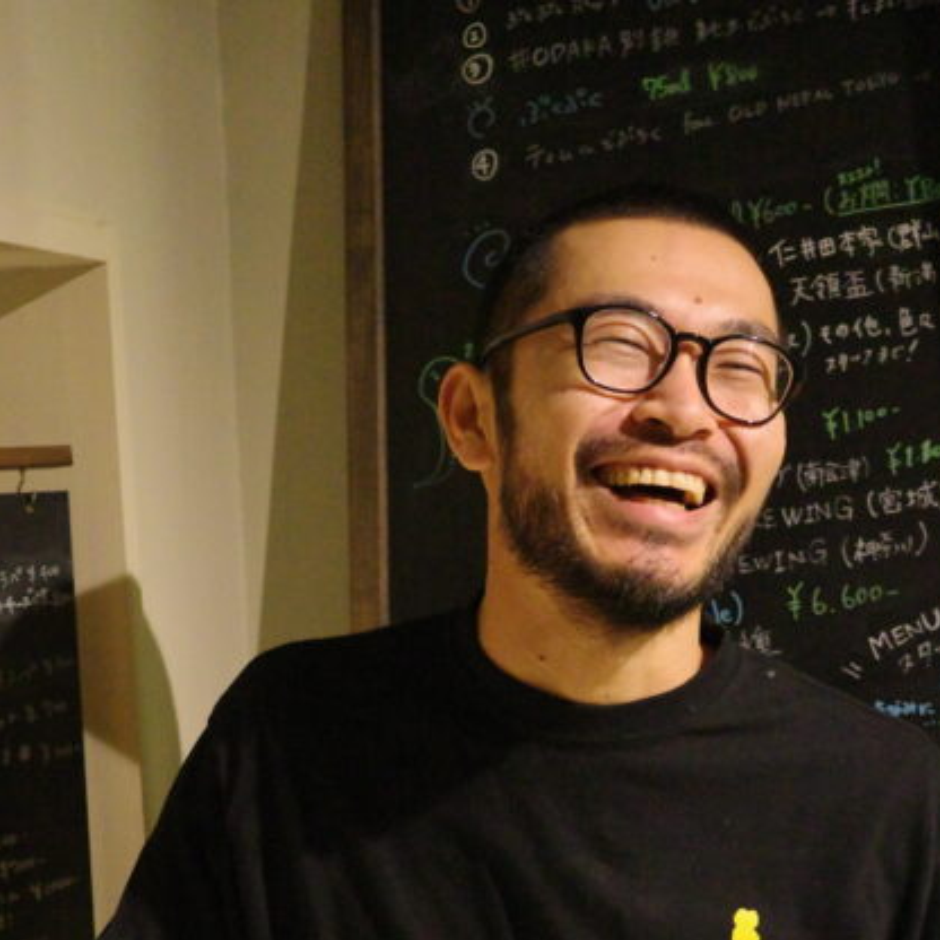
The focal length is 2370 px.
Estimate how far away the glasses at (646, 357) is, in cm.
128.2
